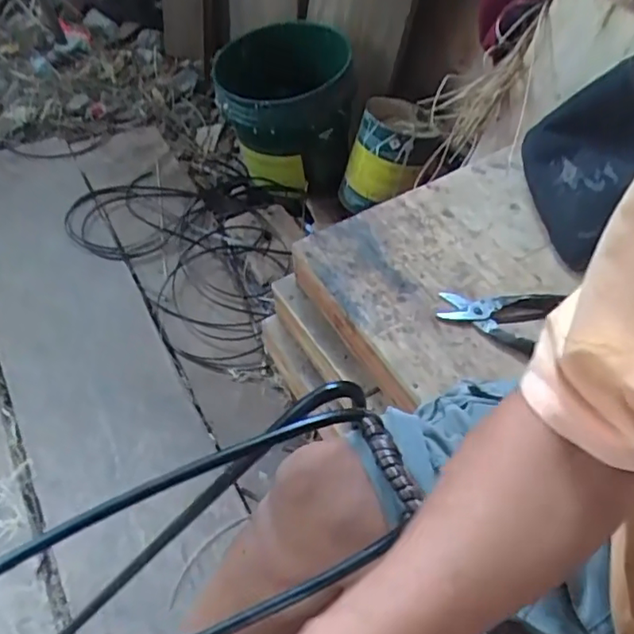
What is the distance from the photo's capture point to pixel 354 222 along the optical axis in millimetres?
742

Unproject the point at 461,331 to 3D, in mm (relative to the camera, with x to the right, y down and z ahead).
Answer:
(160, 16, 644)

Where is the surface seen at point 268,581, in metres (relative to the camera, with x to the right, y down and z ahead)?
(-0.042, 0.224, 0.495)

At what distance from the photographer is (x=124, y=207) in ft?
3.97

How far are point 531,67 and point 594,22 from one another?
0.10m

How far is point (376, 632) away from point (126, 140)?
4.324 ft

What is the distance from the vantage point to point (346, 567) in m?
0.40

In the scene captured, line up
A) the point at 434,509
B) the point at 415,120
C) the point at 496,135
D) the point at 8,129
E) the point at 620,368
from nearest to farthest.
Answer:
the point at 620,368, the point at 434,509, the point at 496,135, the point at 415,120, the point at 8,129

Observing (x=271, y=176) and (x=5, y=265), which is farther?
(x=271, y=176)

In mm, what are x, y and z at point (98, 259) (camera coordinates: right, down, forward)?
(-417, -110, 1113)

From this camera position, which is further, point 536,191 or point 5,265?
point 5,265

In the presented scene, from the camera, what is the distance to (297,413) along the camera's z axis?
1.457ft

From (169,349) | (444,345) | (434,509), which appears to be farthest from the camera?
(169,349)

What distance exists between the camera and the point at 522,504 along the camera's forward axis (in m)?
0.29

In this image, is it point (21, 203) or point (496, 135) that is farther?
point (21, 203)

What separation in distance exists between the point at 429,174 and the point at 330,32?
0.44 meters

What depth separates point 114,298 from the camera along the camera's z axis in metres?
1.05

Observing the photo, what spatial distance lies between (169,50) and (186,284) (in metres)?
1.01

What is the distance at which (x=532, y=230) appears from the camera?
74.6 centimetres

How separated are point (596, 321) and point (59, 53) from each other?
196.0 cm

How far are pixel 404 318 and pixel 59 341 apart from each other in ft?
2.08

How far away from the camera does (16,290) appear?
1038 mm

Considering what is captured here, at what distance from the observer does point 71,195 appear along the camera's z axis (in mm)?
1225
